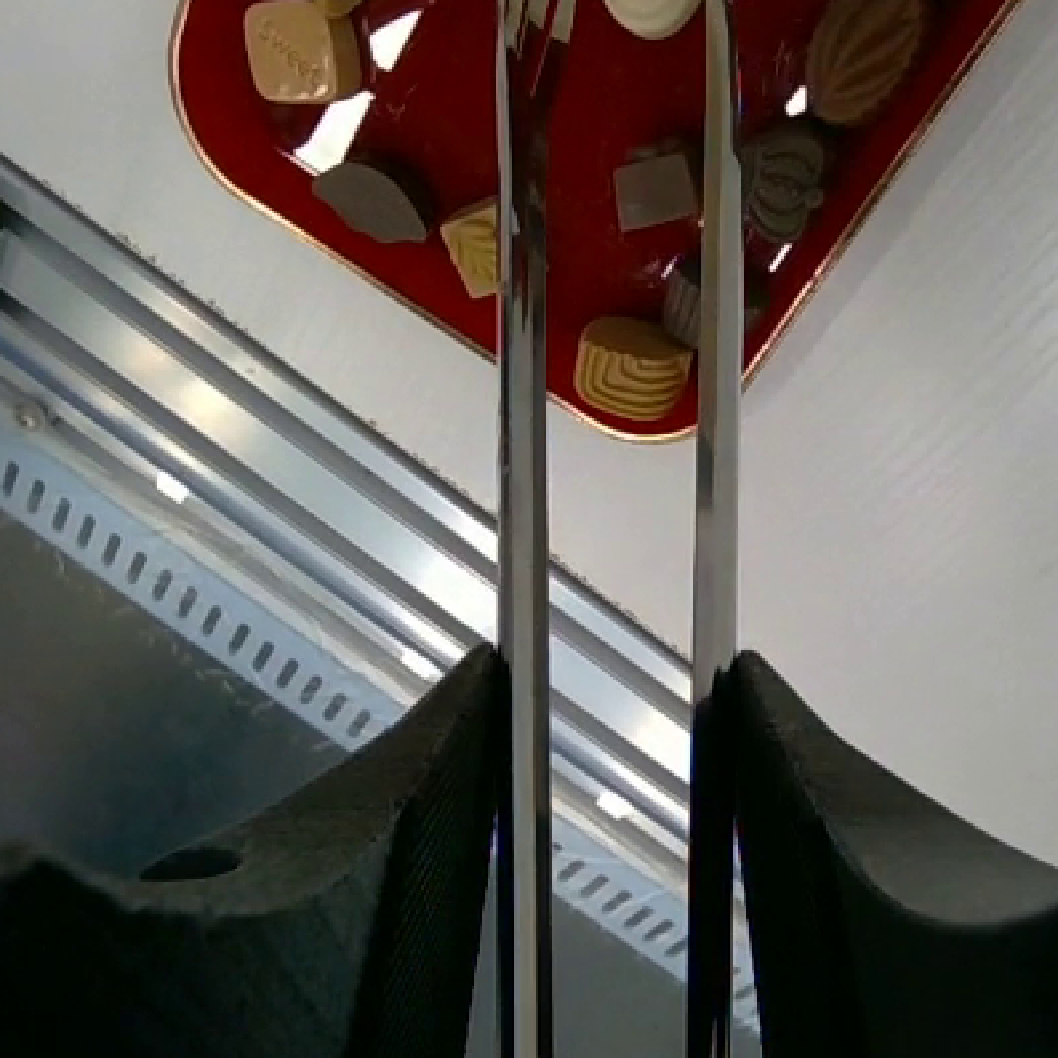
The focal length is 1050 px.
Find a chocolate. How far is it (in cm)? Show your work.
Position in the image: (872, 33)
Opposite edges: (822, 23), (907, 66)
Apparent size = √((907 − 822)² + (66 − 23)²) = 95 px
Actual size ≈ 2.0 cm
Distance from the camera = focal length × actual size / apparent size = 1050 × 2.0 / 95 = 22.1 cm
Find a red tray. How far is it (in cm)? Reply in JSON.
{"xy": [627, 94], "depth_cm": 25.1}
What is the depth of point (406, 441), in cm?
32.3
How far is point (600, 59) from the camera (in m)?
0.248
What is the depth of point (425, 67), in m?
0.260
